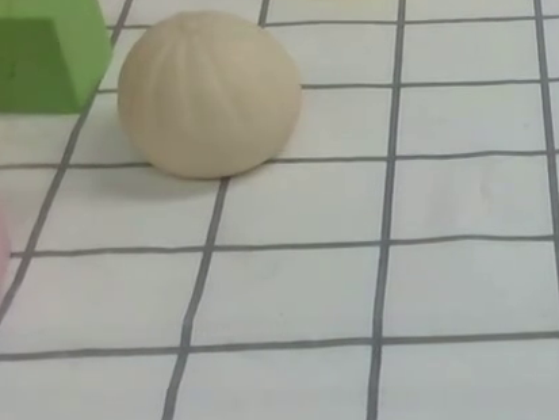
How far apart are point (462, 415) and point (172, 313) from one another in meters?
0.09

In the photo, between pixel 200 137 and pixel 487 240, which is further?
pixel 200 137

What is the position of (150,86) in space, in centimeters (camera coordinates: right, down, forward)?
(-3.4, -3.4, 36.2)

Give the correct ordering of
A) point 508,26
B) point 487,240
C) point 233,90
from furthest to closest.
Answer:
point 508,26, point 233,90, point 487,240

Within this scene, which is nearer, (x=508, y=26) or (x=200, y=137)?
(x=200, y=137)

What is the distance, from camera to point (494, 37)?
417mm

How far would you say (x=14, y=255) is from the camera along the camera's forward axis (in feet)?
1.17

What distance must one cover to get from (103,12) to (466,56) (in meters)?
0.13

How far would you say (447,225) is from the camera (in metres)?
0.34

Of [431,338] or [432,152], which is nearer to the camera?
[431,338]

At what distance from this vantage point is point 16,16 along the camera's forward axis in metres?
0.39

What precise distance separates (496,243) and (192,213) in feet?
0.29

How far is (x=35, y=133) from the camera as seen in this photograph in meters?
0.41

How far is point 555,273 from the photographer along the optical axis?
0.32 meters

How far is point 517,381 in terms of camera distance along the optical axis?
0.29 m

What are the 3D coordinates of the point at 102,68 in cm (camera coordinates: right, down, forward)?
(-5.5, -4.5, 42.6)

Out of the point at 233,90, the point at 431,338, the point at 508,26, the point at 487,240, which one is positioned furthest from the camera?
the point at 508,26

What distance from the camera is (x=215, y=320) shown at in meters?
0.32

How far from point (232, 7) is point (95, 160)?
94mm

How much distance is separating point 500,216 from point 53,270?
0.12 m

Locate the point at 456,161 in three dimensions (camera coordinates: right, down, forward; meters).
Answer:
(0.052, -0.015, 0.365)

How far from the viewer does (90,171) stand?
1.263 ft

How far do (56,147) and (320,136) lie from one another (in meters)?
0.08
